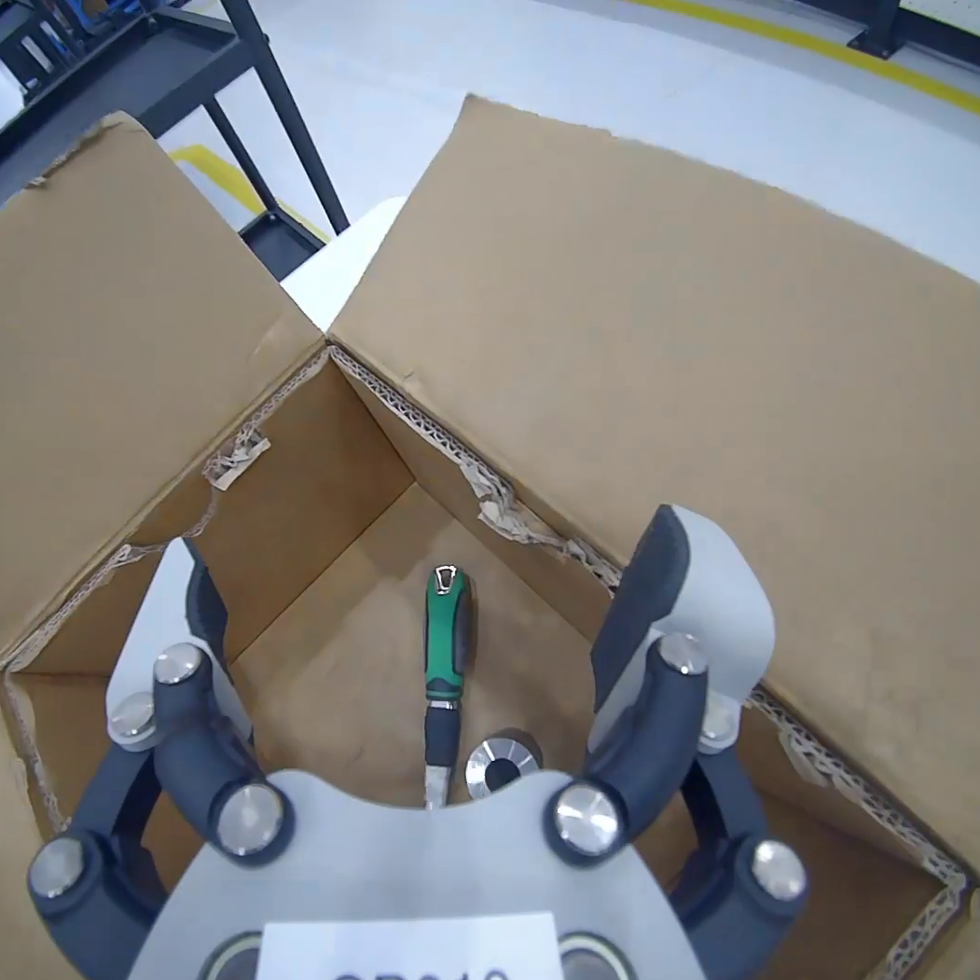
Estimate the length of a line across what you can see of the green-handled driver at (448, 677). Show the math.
Real size ≈ 13.0 cm
Endpoints: (448, 565), (448, 788)
Size in the image = 788 − 565 = 223 px
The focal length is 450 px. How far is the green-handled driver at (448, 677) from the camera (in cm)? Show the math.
Depth = focal length × real size / size in the image = 450 × 13.0 / 223 = 26.2 cm
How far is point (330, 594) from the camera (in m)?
0.333
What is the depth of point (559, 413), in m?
0.150
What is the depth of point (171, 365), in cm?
19.4
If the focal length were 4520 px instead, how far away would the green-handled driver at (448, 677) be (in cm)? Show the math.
Depth = focal length × real size / size in the image = 4520 × 13.0 / 223 = 263.5 cm
